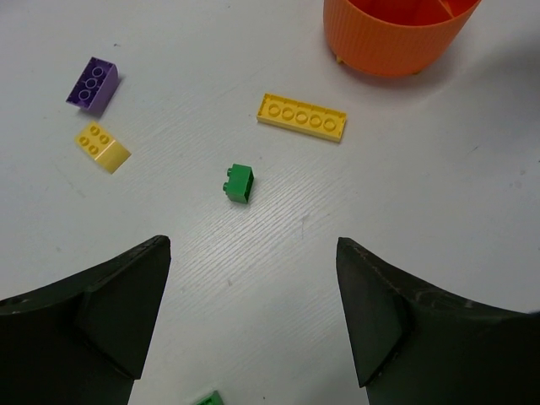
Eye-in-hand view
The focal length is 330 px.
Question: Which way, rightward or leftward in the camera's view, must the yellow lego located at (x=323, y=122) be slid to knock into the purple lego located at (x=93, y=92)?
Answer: Leftward

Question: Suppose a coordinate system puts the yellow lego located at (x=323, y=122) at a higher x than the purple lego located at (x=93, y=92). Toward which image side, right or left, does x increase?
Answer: Right

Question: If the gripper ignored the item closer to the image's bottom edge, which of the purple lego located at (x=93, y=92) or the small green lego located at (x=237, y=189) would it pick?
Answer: The purple lego

